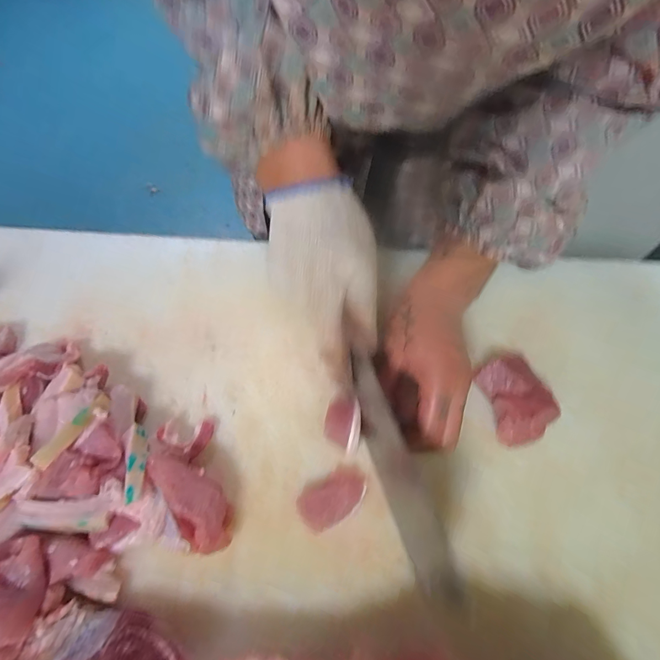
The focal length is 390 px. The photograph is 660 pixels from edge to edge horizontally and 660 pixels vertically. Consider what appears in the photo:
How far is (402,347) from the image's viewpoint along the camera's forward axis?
0.326m

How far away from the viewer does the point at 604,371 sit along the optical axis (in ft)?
1.318

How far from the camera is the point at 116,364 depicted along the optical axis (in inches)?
14.91

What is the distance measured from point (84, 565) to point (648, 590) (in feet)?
1.435

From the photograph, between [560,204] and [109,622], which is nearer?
[109,622]

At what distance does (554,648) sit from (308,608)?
0.176m

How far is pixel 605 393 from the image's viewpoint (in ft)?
1.278

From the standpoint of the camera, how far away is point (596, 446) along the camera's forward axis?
1.203 feet

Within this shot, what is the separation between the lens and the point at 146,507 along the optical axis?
28.1 centimetres

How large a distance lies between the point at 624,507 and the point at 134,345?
486mm

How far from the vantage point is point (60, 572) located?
0.271 meters

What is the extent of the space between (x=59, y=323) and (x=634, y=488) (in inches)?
23.05

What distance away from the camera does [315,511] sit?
308 millimetres

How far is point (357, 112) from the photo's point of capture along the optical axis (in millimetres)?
279

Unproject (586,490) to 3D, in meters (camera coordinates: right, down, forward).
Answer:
(0.230, 0.144, 0.348)

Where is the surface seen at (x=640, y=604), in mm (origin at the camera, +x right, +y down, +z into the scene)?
(249, 220, 310)

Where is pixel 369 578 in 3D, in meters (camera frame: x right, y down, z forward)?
(0.030, 0.190, 0.297)

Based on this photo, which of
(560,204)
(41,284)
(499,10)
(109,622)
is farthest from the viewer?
(41,284)

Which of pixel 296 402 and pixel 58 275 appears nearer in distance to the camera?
pixel 296 402

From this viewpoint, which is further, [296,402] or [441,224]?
[441,224]

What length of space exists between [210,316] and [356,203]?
0.689 ft

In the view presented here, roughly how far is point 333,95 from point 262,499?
313 millimetres

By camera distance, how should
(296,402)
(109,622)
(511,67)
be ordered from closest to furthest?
(511,67) < (109,622) < (296,402)
